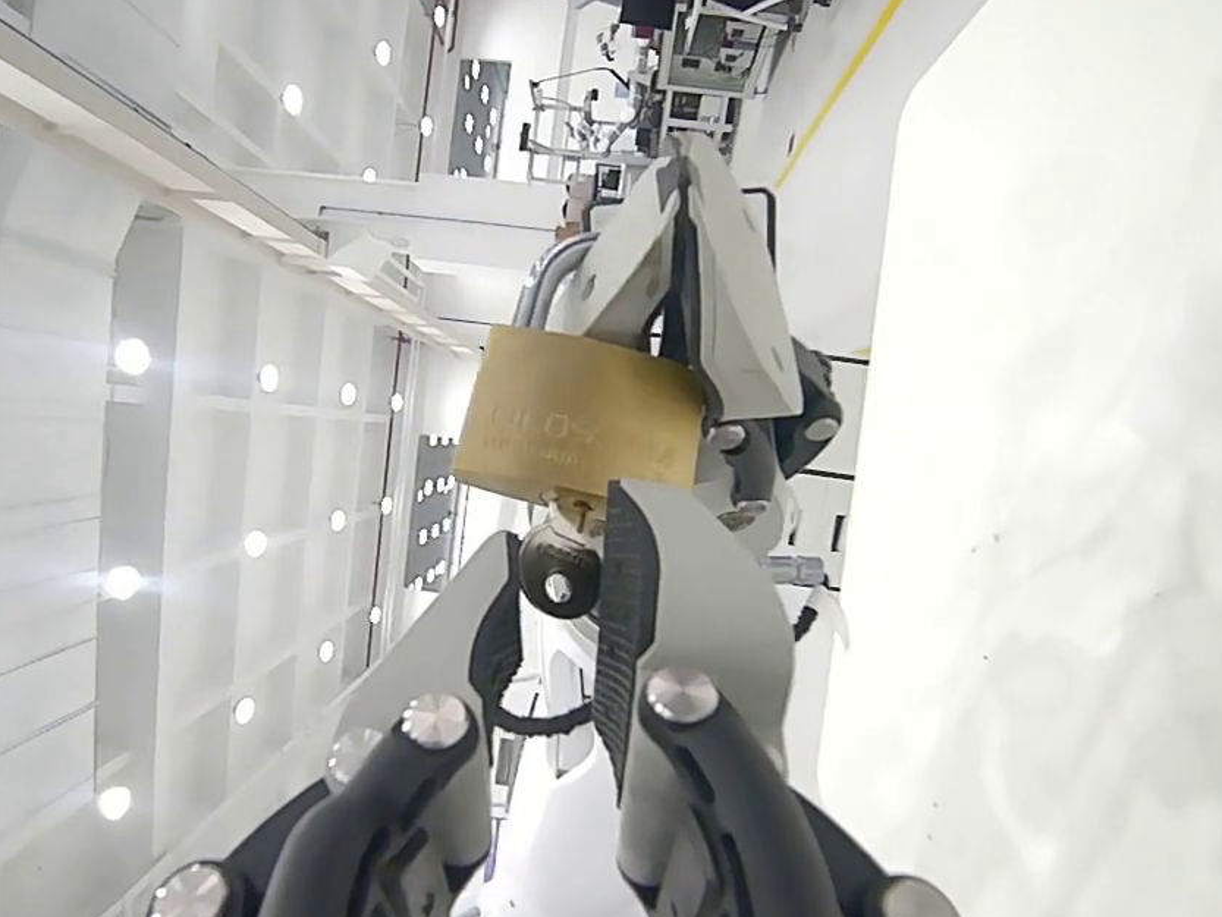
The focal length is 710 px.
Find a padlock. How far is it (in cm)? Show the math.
Position in the image: (580, 427)
Endpoints: (567, 499), (602, 342)
Size in the image = sqrt((602 - 567)^2 + (499 - 342)^2) = 161 px
Actual size ≈ 4.3 cm
Distance from the camera = focal length * actual size / size in the image = 710 * 4.3 / 161 = 19.0 cm
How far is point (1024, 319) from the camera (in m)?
0.38
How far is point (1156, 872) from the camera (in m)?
0.26
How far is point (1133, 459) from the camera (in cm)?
29.2
